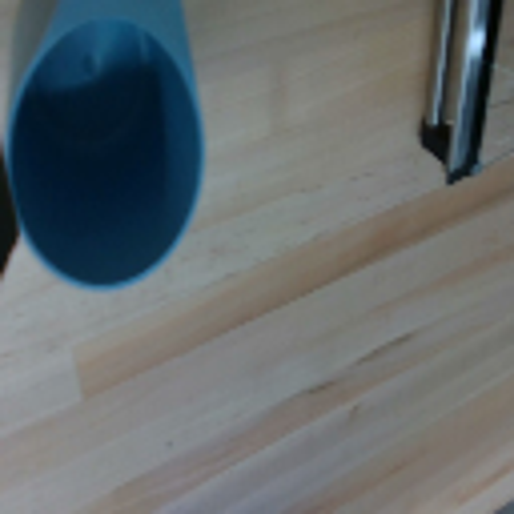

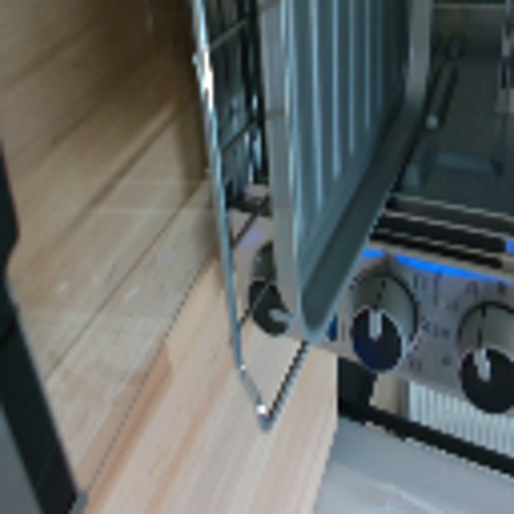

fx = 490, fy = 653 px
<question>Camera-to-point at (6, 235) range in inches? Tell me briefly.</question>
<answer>I'd say 7.0 inches.</answer>
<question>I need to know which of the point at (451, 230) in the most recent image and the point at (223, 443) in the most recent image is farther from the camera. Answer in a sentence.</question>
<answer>The point at (223, 443) in the most recent image is further away.</answer>
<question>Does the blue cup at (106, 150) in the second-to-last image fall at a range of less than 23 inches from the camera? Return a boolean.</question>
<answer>True</answer>
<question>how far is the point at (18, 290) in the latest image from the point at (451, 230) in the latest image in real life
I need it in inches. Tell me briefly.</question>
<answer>They're about 8.8 inches apart.</answer>
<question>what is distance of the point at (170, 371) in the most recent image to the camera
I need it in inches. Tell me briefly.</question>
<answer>Around 12.1 inches.</answer>
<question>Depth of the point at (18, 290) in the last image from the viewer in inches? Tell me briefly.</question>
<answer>Depth: 7.5 inches.</answer>
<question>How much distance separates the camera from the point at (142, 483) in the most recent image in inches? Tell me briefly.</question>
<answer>Maybe 11.6 inches.</answer>
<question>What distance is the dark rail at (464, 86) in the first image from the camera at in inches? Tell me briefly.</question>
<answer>Approximately 13.2 inches.</answer>
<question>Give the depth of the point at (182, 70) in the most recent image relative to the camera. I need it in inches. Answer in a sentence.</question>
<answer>The camera is 10.8 inches from the point at (182, 70) in the most recent image.</answer>
